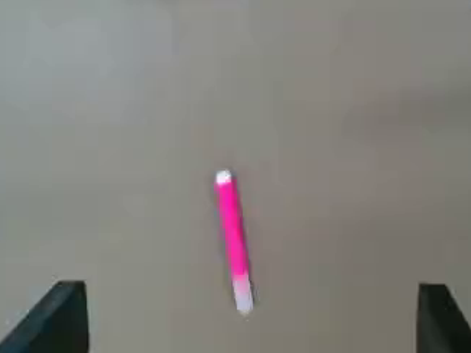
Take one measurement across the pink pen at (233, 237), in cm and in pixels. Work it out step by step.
True size ≈ 14.0 cm
Endpoints: (223, 171), (245, 314)
Size in the image = √((245 − 223)² + (314 − 171)²) = 145 px
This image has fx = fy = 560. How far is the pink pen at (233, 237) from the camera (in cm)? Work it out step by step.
Distance from the camera = focal length × true size ÷ size in the image = 560 × 14.0 ÷ 145 = 54.1 cm
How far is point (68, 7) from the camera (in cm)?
48.9
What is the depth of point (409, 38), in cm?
48.9
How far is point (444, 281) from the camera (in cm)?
52.5
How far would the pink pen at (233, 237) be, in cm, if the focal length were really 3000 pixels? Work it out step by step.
Distance from the camera = focal length × true size ÷ size in the image = 3000 × 14.0 ÷ 145 = 289.7 cm
